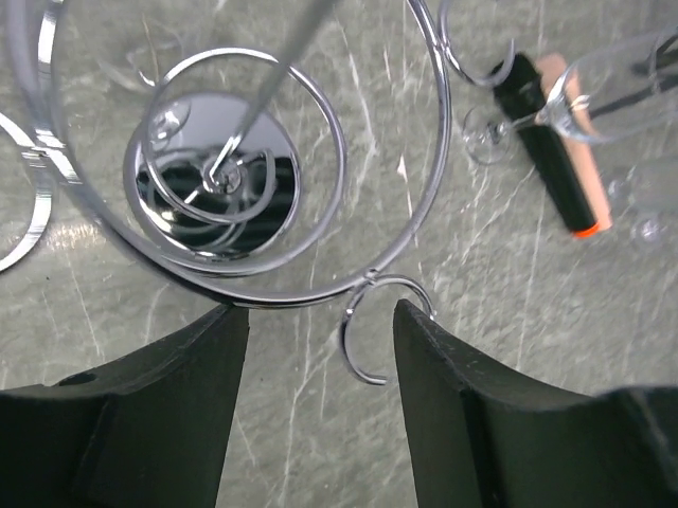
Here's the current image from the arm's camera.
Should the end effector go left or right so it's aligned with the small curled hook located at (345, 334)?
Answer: Easy: right.
